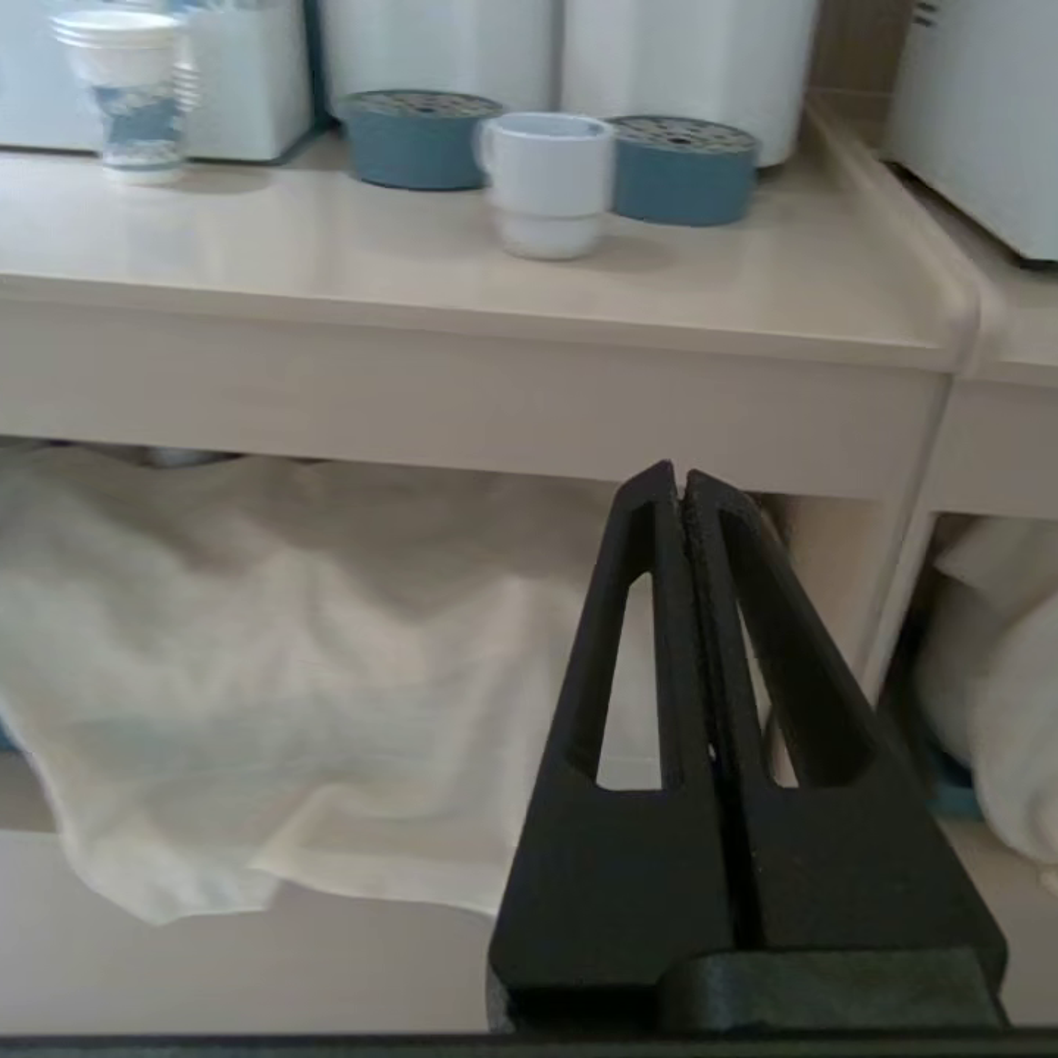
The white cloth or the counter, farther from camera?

the white cloth

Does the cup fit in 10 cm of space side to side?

yes

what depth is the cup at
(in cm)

~56.0 cm

